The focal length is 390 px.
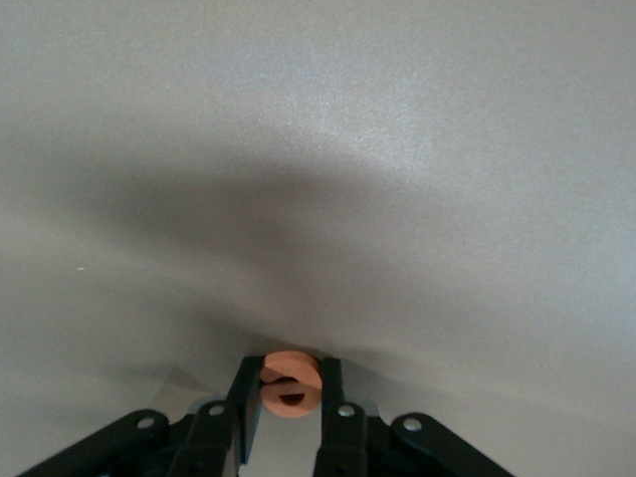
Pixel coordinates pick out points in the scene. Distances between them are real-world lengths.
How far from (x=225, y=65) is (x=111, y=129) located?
0.05 m

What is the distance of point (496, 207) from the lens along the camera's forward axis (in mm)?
149

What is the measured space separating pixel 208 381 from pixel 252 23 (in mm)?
138

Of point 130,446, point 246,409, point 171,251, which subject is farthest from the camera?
point 171,251

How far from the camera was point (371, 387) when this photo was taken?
0.532 feet

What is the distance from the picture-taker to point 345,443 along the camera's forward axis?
0.10 meters

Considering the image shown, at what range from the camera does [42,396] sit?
0.16 m

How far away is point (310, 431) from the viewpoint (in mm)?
165

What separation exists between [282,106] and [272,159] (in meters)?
0.02

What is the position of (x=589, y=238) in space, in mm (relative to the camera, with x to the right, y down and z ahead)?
(108, 0, 153)

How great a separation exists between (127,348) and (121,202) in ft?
0.19

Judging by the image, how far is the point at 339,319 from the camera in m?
0.16

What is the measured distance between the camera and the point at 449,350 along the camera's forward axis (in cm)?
16.0

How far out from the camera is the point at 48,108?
0.454 ft

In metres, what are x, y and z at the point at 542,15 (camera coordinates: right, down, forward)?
(0.080, -0.079, 0.137)

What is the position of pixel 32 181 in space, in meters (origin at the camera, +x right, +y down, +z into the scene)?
(-0.106, -0.021, 0.143)

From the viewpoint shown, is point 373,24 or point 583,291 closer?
point 373,24

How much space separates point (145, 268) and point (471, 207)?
0.421 feet

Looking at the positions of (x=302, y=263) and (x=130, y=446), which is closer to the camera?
(x=130, y=446)

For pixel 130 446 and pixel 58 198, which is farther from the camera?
pixel 58 198

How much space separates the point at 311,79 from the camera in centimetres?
13.9

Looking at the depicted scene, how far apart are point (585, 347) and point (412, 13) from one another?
150mm

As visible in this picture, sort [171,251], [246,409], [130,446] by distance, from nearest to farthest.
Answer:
[130,446] → [246,409] → [171,251]
